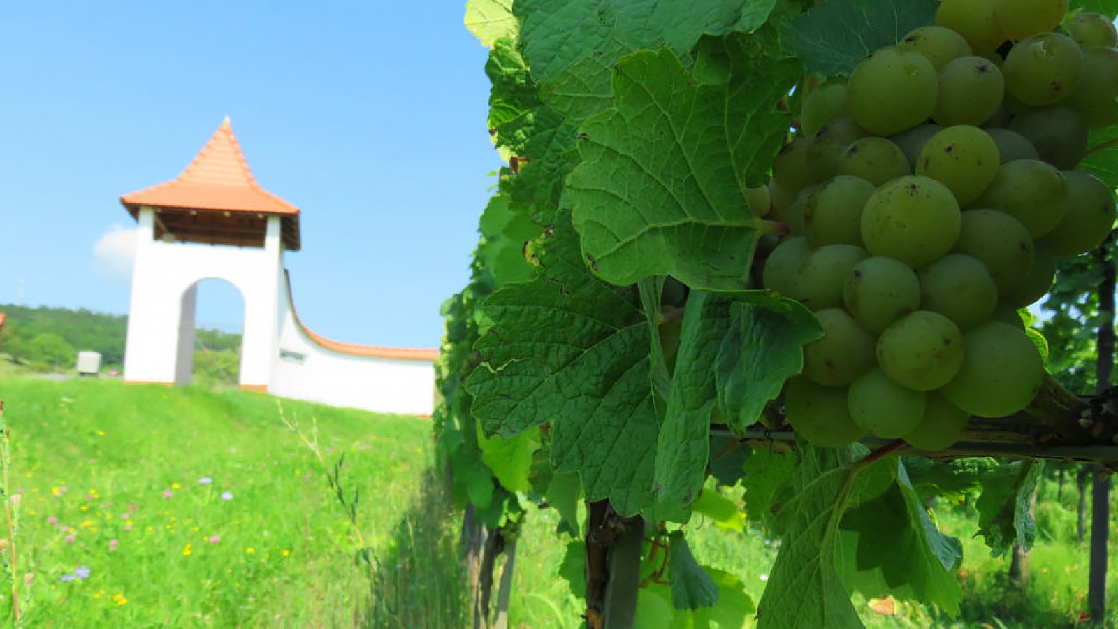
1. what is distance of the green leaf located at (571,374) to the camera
39.6 cm.
